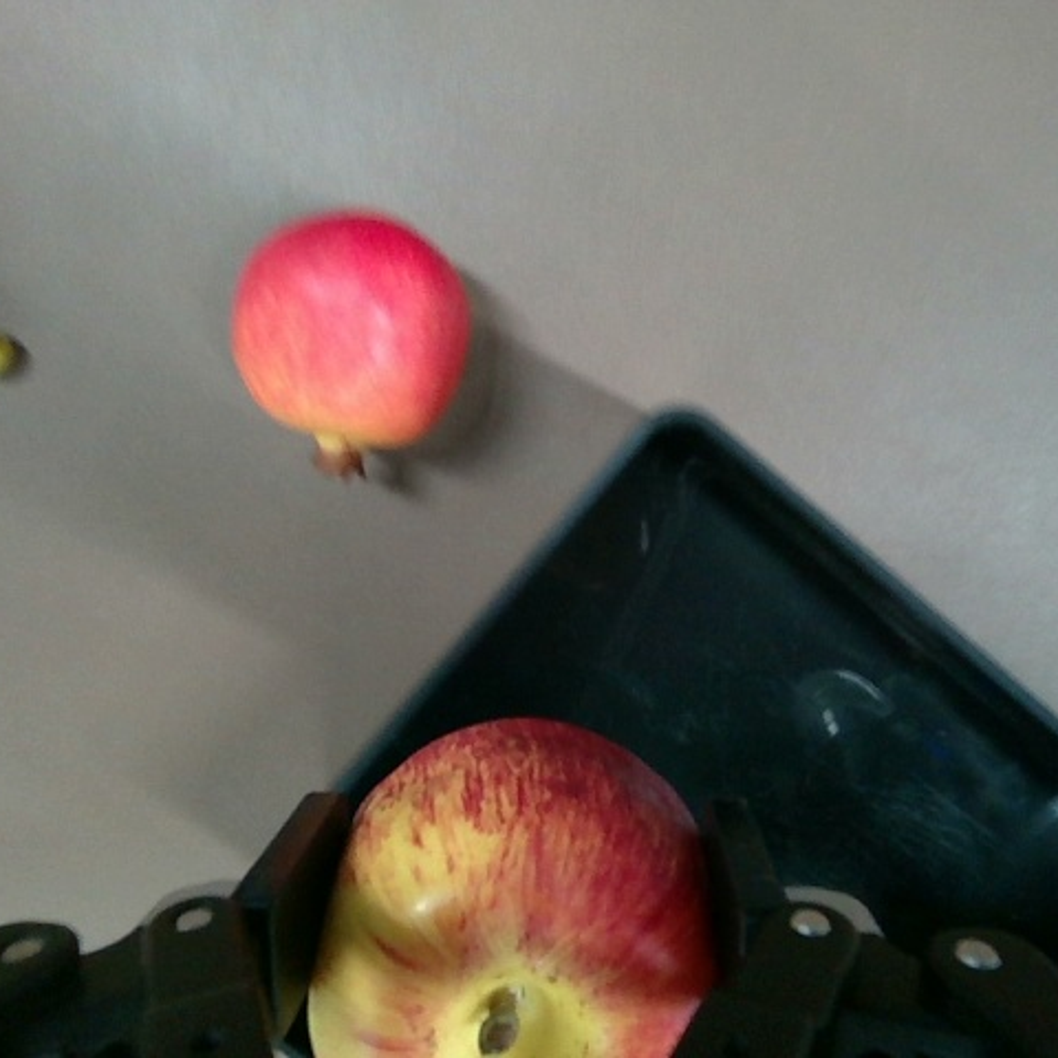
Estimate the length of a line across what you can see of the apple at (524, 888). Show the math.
True span ≈ 5.8 cm
Edge pixels: (336, 888), (706, 888)
Span in pixels = 706 − 336 = 370 px
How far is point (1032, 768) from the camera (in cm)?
34.9
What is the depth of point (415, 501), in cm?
33.7
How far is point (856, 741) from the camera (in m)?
0.349
